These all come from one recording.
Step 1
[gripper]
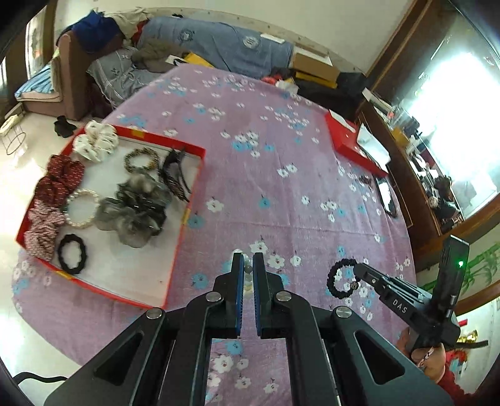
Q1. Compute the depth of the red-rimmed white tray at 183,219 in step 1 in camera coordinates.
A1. About 262 mm.

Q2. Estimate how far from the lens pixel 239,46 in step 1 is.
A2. About 1167 mm.

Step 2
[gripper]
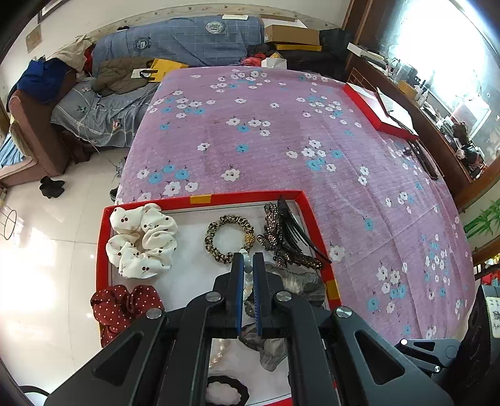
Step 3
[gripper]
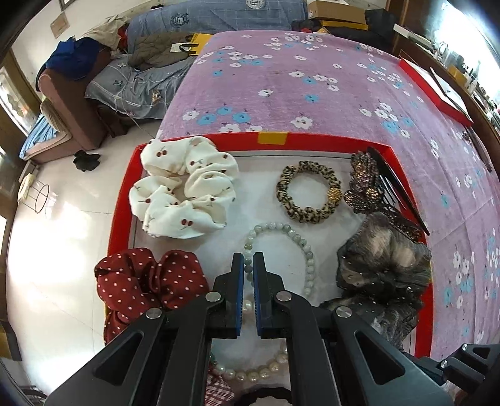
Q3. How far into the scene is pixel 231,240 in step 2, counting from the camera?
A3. About 227 mm.

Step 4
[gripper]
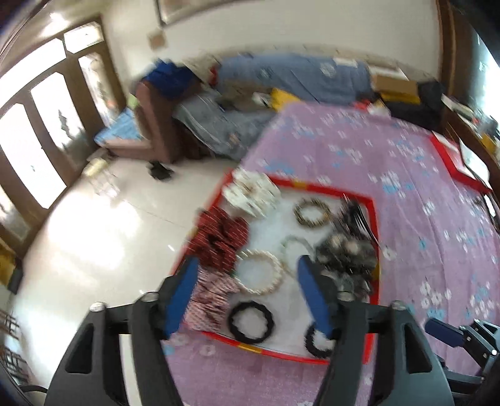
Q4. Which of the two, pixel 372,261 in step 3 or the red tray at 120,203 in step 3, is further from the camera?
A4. The red tray at 120,203 in step 3.

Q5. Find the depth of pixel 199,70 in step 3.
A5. About 266 mm.

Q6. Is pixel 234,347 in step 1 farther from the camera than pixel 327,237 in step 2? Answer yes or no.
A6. No.

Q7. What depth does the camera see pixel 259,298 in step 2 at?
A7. About 81 mm.

